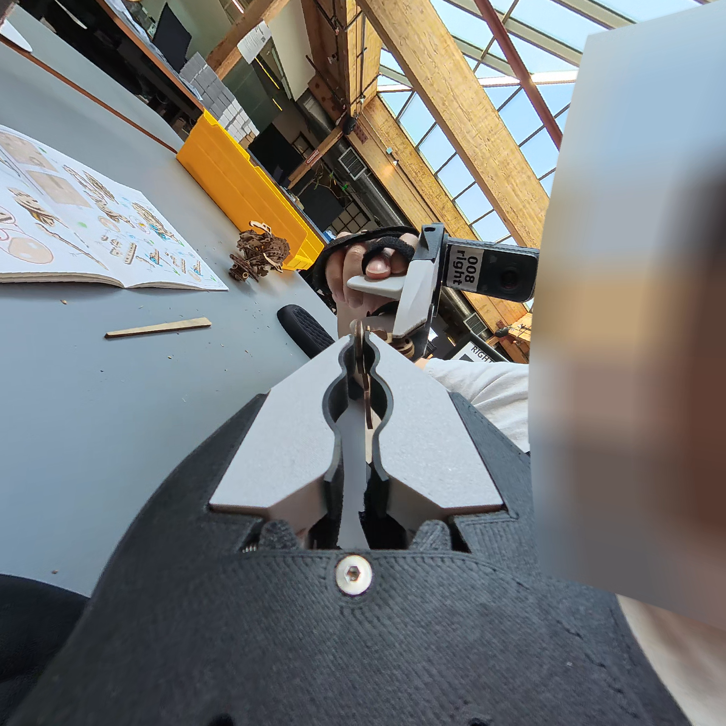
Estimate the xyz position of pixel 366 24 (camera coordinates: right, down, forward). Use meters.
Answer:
(0.057, -5.390, 4.843)

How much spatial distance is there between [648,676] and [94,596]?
0.283ft

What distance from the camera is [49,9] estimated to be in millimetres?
1811

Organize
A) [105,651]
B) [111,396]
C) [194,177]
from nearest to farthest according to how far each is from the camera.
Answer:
[105,651] < [111,396] < [194,177]

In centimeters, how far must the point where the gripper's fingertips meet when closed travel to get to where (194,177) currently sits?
64.1

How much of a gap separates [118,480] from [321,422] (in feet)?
0.360

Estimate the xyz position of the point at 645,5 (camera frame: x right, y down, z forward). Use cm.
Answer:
(312.4, -396.0, 337.1)

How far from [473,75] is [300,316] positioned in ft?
16.378

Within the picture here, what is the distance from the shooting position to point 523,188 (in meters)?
4.104

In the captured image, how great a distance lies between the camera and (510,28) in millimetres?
4248

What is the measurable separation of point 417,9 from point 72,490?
17.803 ft

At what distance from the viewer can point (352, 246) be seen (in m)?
0.259

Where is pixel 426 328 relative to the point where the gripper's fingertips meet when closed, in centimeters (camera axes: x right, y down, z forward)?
(4.6, -1.0, 6.2)

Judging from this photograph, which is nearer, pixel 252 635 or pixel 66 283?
pixel 252 635

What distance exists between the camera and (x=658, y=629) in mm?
191

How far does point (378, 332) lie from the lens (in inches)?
6.76

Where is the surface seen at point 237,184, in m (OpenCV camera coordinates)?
(-0.239, -0.340, 0.581)

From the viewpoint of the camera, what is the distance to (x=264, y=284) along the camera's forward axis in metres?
0.506

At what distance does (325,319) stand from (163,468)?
1.892 ft

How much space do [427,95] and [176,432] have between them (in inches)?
198.99

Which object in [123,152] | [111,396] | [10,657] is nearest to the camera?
[10,657]

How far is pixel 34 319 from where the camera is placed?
0.486 feet

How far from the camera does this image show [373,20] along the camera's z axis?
3.609m

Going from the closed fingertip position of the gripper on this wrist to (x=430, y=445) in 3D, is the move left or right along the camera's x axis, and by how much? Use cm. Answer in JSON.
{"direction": "right", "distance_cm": 1.8}

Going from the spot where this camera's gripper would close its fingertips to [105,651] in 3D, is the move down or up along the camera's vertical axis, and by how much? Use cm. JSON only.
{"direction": "down", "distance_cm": 5.5}

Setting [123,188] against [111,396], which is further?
[123,188]

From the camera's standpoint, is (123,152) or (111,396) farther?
(123,152)
